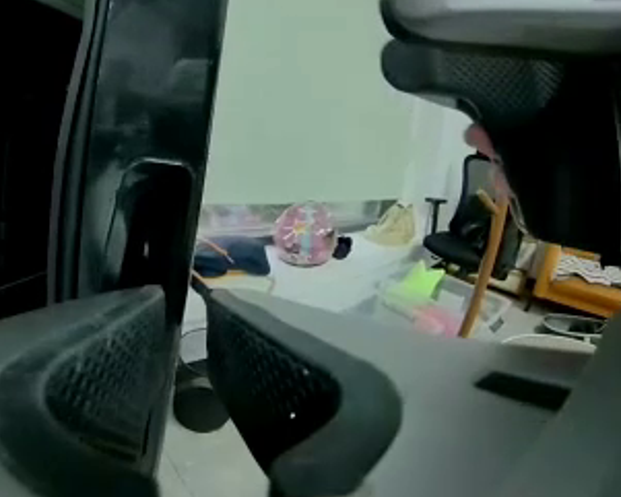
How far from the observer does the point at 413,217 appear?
6.805 feet

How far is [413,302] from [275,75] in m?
1.336

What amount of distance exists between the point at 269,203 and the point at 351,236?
78.9 cm

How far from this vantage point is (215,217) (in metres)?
1.561

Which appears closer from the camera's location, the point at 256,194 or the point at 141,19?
the point at 141,19

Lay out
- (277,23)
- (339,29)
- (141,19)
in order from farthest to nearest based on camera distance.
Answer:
(339,29) > (277,23) > (141,19)

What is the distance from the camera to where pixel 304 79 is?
127.5cm

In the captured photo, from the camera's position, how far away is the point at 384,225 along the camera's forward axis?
79.91 inches

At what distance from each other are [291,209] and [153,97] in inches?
51.66

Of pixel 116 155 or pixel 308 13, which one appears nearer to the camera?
pixel 116 155

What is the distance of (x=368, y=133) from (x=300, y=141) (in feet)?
1.901

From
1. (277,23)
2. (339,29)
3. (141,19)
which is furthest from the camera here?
(339,29)

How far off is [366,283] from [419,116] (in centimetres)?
129.2

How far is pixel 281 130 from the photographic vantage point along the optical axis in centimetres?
127.6

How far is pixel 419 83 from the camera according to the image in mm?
120

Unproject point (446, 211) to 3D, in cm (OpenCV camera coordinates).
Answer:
(100.7, -22.7, 243.2)

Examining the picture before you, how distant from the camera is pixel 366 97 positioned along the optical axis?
167.3 centimetres

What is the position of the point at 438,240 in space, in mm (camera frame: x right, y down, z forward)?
(805, -24, 2118)

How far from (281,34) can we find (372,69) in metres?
0.741

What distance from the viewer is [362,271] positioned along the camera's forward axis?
5.537 ft

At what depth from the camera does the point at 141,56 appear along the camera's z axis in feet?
0.253

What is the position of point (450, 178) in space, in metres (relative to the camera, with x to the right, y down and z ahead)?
(1.054, -0.456, 2.391)
